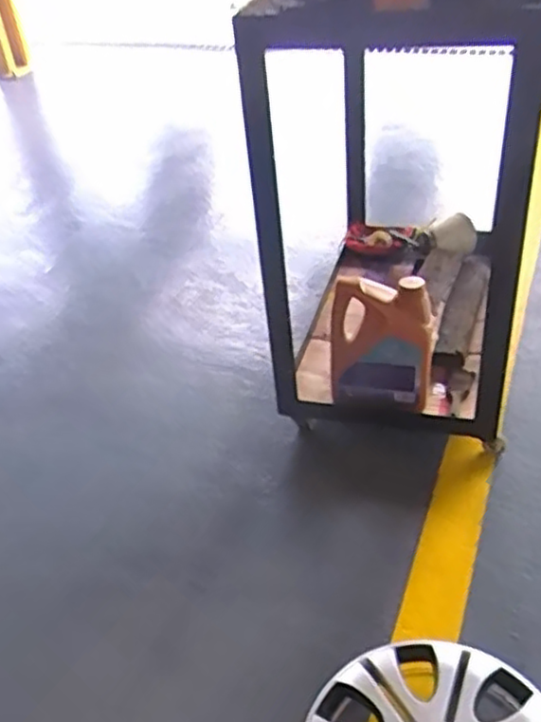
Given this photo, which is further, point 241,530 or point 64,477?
point 64,477

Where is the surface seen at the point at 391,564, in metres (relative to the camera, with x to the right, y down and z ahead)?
(0.205, 0.342, 1.178)

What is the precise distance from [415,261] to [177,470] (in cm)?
78.9

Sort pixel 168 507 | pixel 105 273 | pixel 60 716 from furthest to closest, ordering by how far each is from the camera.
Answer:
pixel 105 273, pixel 168 507, pixel 60 716

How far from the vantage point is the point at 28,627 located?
1186mm

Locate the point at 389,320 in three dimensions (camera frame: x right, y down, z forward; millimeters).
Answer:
(227, -77, 1331)

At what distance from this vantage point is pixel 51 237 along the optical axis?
251.7 cm

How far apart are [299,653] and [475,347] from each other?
73.8 centimetres

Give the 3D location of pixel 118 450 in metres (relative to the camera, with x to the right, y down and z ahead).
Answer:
(-0.326, 0.192, 1.518)

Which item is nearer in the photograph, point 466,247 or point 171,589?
point 171,589

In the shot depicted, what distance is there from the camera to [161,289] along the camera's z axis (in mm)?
2029

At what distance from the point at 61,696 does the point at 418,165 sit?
1.928 metres

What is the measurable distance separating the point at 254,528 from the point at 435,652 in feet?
1.333

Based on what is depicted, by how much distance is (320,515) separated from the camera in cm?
129.0

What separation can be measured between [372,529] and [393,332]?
1.215 feet

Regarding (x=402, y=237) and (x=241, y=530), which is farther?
(x=402, y=237)

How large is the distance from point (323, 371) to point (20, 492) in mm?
689

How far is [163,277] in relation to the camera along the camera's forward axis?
206.4 centimetres

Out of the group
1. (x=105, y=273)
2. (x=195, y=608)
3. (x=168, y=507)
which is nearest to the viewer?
(x=195, y=608)

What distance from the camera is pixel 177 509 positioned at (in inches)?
53.85

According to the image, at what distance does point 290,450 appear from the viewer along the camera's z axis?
4.672ft

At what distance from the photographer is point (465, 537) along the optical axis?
4.103ft

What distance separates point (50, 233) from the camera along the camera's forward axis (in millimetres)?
2526
